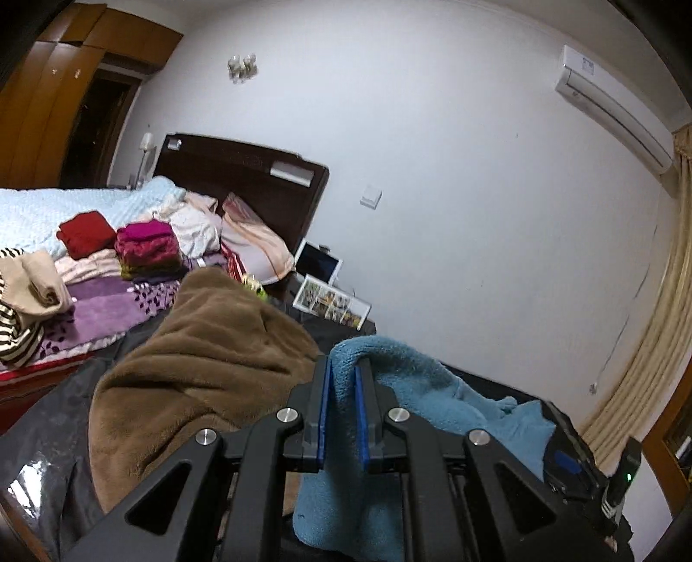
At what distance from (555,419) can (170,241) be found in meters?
1.51

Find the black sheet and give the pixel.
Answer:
[52, 424]

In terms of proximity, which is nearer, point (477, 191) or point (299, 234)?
point (477, 191)

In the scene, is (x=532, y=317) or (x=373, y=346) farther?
(x=532, y=317)

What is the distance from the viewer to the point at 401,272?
47.78 inches

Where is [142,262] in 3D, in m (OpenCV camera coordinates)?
(-0.733, -0.127, 0.778)

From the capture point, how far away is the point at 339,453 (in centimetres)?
10.4

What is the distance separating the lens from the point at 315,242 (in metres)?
1.34

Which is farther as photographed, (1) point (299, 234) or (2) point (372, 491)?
(1) point (299, 234)

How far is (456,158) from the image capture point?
3.372 ft

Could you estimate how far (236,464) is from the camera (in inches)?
2.51

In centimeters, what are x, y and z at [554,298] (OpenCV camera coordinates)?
(100.2, 1.2, 95.5)

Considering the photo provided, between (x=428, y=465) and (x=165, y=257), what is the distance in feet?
3.48

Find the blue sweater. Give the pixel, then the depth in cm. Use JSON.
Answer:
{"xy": [415, 389], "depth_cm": 12.3}

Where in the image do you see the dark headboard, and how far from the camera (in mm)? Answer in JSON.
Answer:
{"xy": [242, 173], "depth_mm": 1401}

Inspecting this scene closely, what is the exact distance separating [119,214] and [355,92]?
1387mm

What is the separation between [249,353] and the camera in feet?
1.10

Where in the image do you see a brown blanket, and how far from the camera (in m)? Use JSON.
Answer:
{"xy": [203, 359], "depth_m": 0.261}

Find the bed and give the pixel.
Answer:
[43,212]

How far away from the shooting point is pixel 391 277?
4.050 feet

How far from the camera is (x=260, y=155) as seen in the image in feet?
4.42

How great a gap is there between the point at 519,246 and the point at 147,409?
1.32 m
